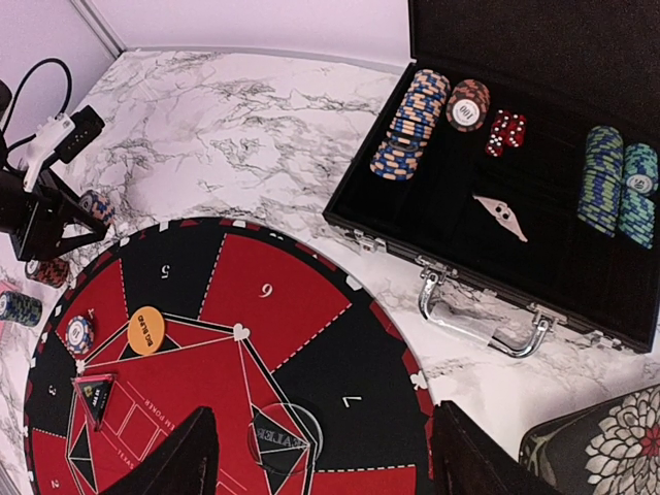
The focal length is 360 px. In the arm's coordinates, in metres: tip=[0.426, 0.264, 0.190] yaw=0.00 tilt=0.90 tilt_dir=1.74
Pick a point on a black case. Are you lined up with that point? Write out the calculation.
Black case: pixel (571, 66)
Spot straight below the gripper: (372, 406)
Gap right in the image ≈ 0.218 m
Gap up in the image ≈ 0.255 m
Image right, in the arm's axes = (cos(yaw), sin(yaw)) = (cos(0.00), sin(0.00)) = (1.000, 0.000)
Image up, in the arm's axes = (-sin(yaw), cos(yaw)) = (0.000, 1.000)
Move = gap right * image right + gap up * image up = 0.218 * (1.000, 0.000) + 0.255 * (0.000, 1.000) = (0.218, 0.255) m
Goal = tip + move = (0.426, 0.264) + (0.218, 0.255) = (0.644, 0.519) m
Distance to move = sqrt(0.218^2 + 0.255^2) = 0.335 m
Lined up (within 0.02 m)? 0.335 >= 0.02, so no
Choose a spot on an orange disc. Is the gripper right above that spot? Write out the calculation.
Orange disc: pixel (147, 322)
Spot straight below the gripper: (372, 406)
Gap right in the image ≈ -0.213 m
Gap up in the image ≈ 0.073 m
Image right, in the arm's axes = (cos(yaw), sin(yaw)) = (cos(0.00), sin(0.00)) = (1.000, 0.000)
Image up, in the arm's axes = (-sin(yaw), cos(yaw)) = (0.000, 1.000)
Move = gap right * image right + gap up * image up = -0.213 * (1.000, 0.000) + 0.073 * (0.000, 1.000) = (-0.213, 0.073) m
Goal = tip + move = (0.426, 0.264) + (-0.213, 0.073) = (0.213, 0.337) m
Distance to move = sqrt((-0.213)^2 + 0.073^2) = 0.225 m
Lined up (within 0.02 m)? 0.225 >= 0.02, so no
